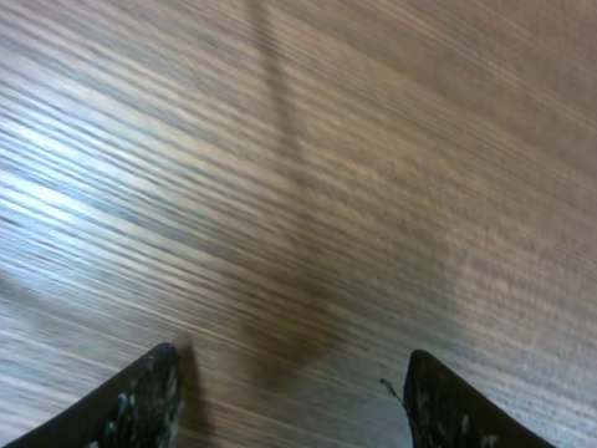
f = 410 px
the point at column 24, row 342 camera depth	9.5 centimetres
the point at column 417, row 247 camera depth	12.2 centimetres
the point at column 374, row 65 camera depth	12.3 centimetres
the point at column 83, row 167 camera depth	10.2 centimetres
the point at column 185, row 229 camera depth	10.6 centimetres
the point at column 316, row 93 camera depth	11.8 centimetres
